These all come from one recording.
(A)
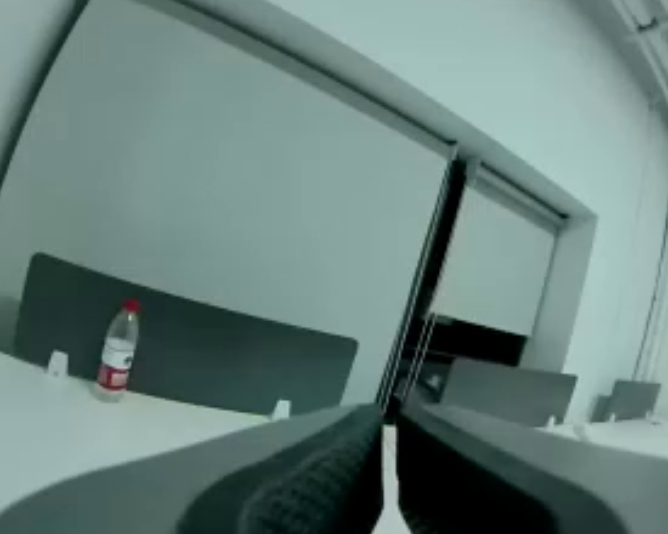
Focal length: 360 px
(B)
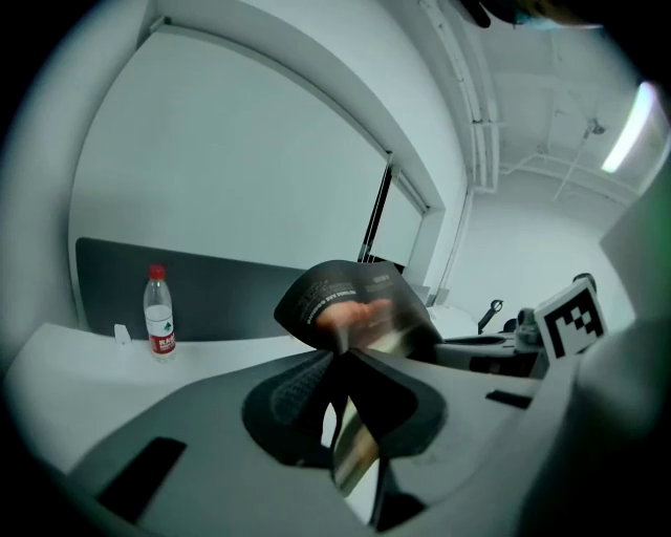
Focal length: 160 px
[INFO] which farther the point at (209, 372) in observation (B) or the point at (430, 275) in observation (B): The point at (430, 275) in observation (B).
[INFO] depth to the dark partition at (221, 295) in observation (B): 13.4 in.
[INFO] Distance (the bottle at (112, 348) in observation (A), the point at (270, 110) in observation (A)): 28.8 in.
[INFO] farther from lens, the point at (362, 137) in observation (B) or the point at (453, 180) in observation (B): The point at (453, 180) in observation (B).
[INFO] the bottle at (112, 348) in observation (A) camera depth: 28.0 in.
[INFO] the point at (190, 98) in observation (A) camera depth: 35.7 in.
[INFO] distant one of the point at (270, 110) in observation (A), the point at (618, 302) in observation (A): The point at (618, 302) in observation (A).
